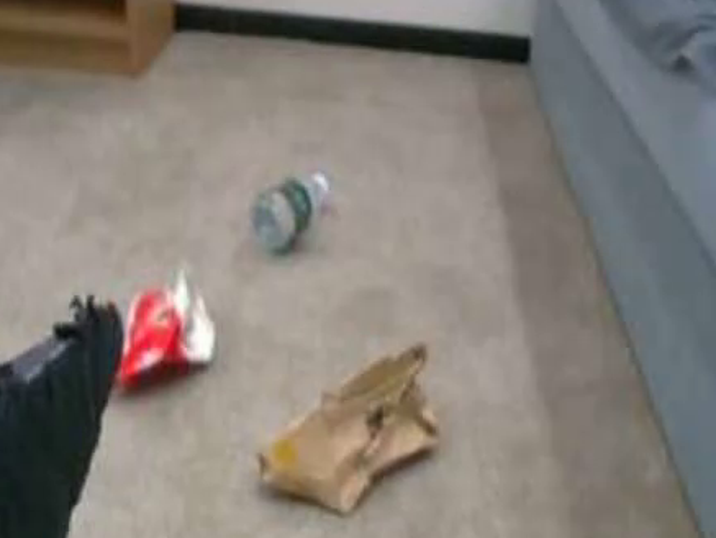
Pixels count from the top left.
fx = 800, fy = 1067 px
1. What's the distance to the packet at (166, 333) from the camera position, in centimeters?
about 83.0 cm
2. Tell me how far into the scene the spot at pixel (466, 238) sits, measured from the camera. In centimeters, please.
about 116.1 cm
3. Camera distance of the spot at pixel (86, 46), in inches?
about 63.0 in
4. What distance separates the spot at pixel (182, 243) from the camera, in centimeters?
about 109.1 cm
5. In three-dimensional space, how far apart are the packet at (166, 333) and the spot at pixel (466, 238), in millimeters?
about 492 mm
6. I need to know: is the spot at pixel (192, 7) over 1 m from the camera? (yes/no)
yes
